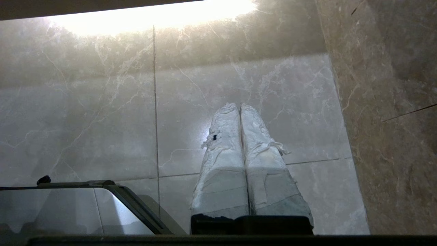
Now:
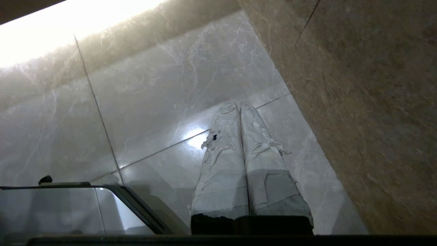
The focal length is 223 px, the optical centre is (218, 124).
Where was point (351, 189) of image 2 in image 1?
[374, 222]
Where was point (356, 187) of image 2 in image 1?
[381, 221]
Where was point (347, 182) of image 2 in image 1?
[371, 214]
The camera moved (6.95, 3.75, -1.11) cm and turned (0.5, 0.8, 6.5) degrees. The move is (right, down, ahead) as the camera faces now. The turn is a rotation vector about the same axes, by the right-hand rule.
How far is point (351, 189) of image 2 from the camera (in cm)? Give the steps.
Same point in image 1: (374, 222)
Lens distortion: small
Without the rotation = (374, 222) rotated by (-0.5, -0.8, -6.5) degrees = (380, 205)
Disparity in x = 380 - 351 = 29 px
Pixels from centre = 380 - 218 = 162 px
Depth = (focal length · move right - pixels from centre · move ahead) / disparity = (223 · 6.95 - 162 · (-1.11)) / 29 = (1549.85 - (-179.82)) / 29 = 1729.67 / 29 = 59.6 cm
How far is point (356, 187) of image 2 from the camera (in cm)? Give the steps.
Same point in image 1: (381, 221)
Lens distortion: small
Without the rotation = (381, 221) rotated by (-0.5, -0.8, -6.5) degrees = (387, 203)
Disparity in x = 387 - 356 = 31 px
Pixels from centre = 387 - 218 = 169 px
Depth = (focal length · move right - pixels from centre · move ahead) / disparity = (223 · 6.95 - 169 · (-1.11)) / 31 = (1549.85 - (-187.59)) / 31 = 1737.44 / 31 = 56.0 cm
